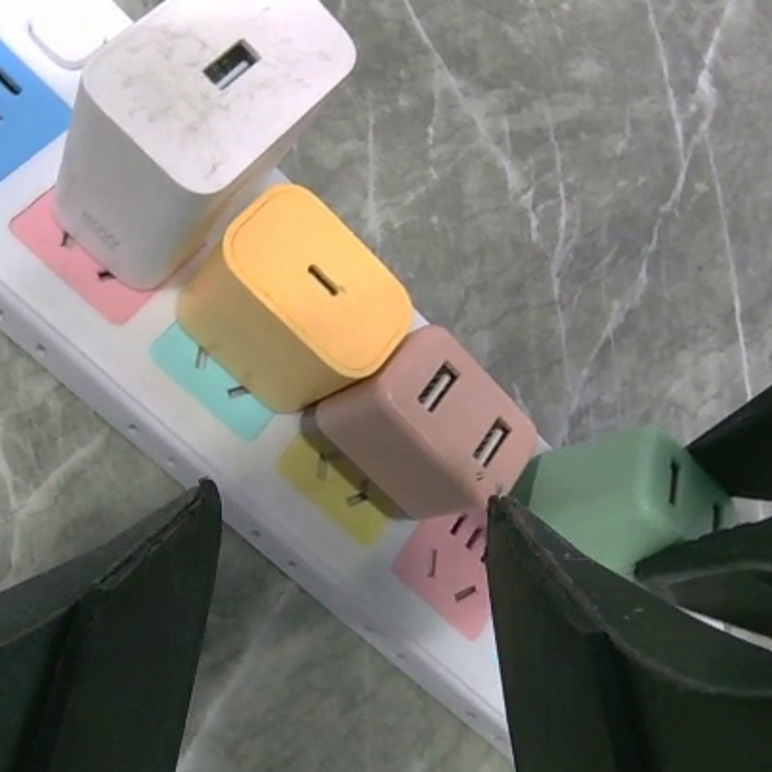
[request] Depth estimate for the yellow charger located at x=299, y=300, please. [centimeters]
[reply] The camera is 15.5 cm from the yellow charger located at x=299, y=300.
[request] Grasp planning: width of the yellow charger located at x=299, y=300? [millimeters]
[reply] It measures about 41 mm.
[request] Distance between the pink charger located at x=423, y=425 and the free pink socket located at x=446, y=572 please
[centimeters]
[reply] Best guess: 6.4 cm.
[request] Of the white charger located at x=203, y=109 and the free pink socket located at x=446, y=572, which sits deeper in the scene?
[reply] It's the free pink socket.
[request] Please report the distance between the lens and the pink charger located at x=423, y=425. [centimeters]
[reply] Roughly 16.0 cm.
